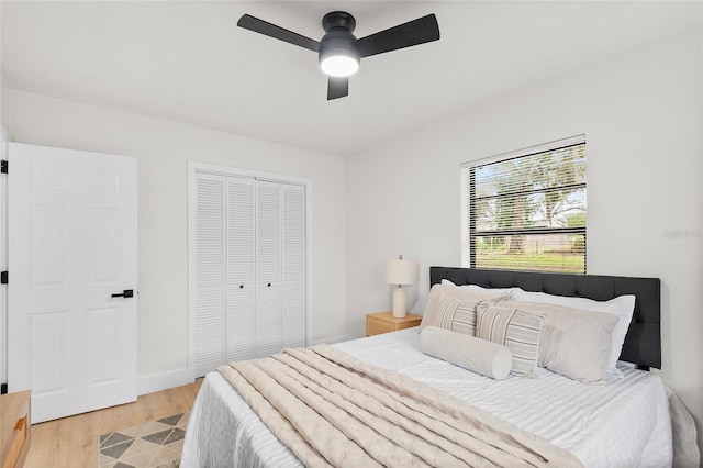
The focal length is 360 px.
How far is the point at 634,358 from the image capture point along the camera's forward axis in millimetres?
2148

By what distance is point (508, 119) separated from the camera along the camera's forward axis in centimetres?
294

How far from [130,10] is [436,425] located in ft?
8.17

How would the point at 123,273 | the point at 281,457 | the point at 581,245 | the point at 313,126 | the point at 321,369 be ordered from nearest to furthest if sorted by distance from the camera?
the point at 281,457 < the point at 321,369 < the point at 581,245 < the point at 123,273 < the point at 313,126

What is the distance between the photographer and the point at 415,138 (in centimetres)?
377

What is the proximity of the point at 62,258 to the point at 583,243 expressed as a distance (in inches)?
154

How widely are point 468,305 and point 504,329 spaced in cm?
35

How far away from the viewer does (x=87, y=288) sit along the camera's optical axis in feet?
9.60

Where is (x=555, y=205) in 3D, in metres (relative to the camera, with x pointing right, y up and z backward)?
(1.51, 0.21, -2.70)

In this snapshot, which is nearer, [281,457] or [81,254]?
[281,457]

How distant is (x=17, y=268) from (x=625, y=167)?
4.27 meters

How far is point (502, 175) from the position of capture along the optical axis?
3.07 metres

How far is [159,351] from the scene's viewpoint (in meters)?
3.42

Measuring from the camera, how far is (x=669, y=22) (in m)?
2.01

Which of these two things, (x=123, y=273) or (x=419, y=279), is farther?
(x=419, y=279)

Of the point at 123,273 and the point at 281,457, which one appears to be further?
the point at 123,273

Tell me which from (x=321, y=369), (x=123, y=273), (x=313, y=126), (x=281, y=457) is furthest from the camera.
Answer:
(x=313, y=126)

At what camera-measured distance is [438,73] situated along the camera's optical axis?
257 centimetres

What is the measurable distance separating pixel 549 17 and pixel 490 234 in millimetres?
1680

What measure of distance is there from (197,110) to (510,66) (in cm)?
259

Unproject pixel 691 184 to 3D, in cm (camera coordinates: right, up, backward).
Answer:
(190, 28, -203)

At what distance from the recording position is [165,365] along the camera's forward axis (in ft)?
11.3

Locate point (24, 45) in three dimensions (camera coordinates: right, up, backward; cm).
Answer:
(-200, 115, -222)
